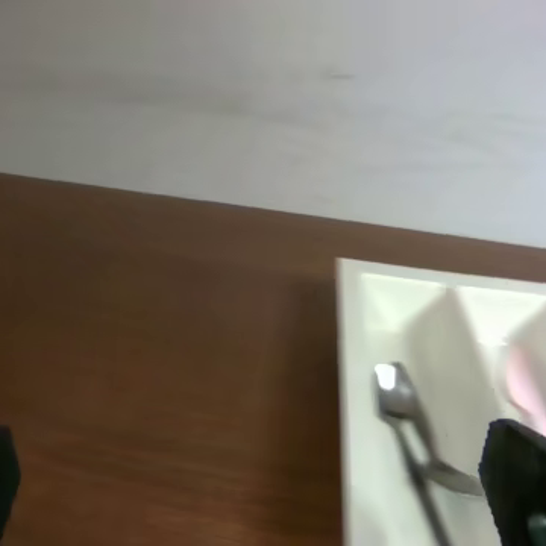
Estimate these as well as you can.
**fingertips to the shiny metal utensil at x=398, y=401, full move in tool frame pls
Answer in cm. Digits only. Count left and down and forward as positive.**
[-9.8, 15.3, 19.2]

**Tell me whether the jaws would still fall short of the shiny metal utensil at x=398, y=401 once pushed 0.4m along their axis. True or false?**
False.

